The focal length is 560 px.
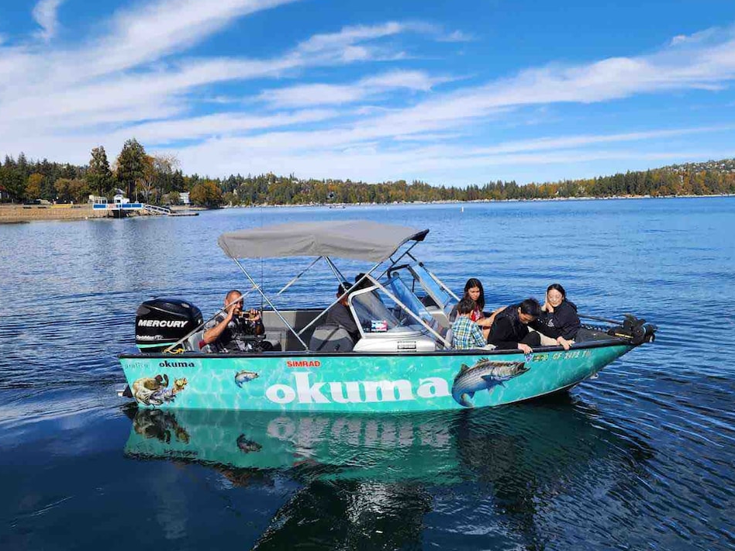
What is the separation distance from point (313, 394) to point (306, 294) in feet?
44.7

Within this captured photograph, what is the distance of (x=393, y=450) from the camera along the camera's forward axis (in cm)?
823

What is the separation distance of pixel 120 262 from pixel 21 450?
29598mm

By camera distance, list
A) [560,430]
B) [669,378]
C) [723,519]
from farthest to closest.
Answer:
[669,378], [560,430], [723,519]

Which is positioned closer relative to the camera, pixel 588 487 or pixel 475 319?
pixel 588 487

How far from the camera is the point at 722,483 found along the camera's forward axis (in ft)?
22.5

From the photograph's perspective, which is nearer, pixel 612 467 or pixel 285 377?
pixel 612 467

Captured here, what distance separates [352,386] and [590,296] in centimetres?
1412

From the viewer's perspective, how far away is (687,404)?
9429 mm

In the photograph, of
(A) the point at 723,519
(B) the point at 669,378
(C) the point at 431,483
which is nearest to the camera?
(A) the point at 723,519

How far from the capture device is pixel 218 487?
7.48 m

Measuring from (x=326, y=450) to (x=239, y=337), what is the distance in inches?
117

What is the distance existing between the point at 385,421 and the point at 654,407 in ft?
15.1

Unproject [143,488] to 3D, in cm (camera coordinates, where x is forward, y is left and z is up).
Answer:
(752, 287, -275)

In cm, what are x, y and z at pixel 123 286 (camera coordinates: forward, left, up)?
(2550, 1074, -47)

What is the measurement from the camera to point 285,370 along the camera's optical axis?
8916mm

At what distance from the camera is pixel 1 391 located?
11.3 meters

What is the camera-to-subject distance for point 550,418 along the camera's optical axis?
9.16 metres

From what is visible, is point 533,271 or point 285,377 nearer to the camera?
point 285,377

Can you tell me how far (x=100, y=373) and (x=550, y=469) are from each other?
9.56 metres

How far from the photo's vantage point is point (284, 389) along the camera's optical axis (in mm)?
9078

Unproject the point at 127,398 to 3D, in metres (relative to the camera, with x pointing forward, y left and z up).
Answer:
(10.79, 4.44, -2.29)

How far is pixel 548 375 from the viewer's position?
8.92 m
